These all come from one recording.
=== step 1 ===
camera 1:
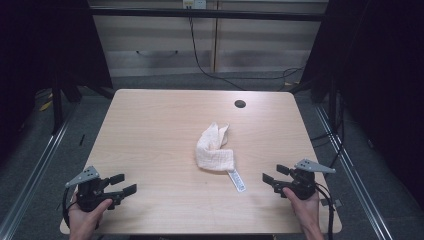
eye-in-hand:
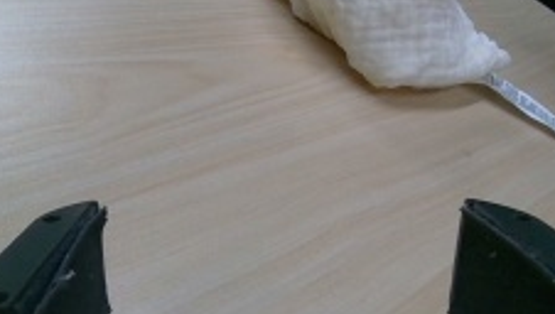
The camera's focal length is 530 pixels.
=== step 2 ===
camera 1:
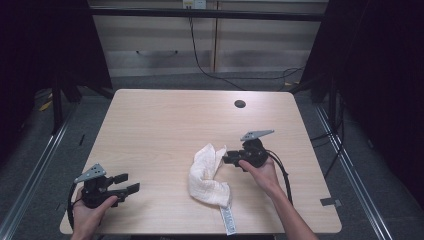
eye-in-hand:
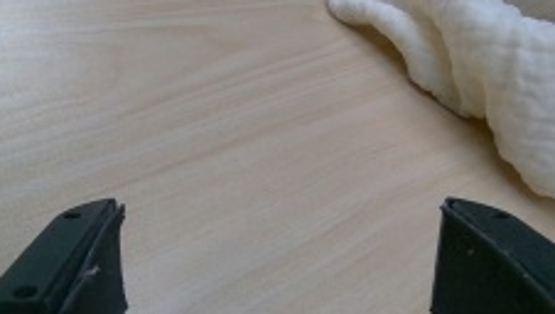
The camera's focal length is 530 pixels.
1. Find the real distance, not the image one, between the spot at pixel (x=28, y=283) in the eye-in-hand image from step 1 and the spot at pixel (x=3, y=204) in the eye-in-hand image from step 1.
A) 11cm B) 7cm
A
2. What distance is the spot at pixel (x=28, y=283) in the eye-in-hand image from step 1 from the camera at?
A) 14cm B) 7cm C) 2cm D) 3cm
B
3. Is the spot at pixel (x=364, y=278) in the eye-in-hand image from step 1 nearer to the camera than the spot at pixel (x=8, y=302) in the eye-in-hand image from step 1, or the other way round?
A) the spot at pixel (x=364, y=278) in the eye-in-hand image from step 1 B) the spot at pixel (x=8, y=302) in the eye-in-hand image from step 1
B
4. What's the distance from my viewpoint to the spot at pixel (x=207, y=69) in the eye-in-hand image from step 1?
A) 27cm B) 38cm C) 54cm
A
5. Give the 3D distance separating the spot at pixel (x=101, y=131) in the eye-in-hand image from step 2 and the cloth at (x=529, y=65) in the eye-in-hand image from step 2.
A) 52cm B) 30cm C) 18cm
C
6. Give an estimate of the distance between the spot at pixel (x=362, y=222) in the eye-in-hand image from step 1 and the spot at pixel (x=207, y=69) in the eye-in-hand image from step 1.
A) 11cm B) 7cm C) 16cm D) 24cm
A
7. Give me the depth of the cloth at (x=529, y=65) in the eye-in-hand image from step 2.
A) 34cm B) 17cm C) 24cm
C
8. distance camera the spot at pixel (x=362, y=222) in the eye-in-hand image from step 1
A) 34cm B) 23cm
B
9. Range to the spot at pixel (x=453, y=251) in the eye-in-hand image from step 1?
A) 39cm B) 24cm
B
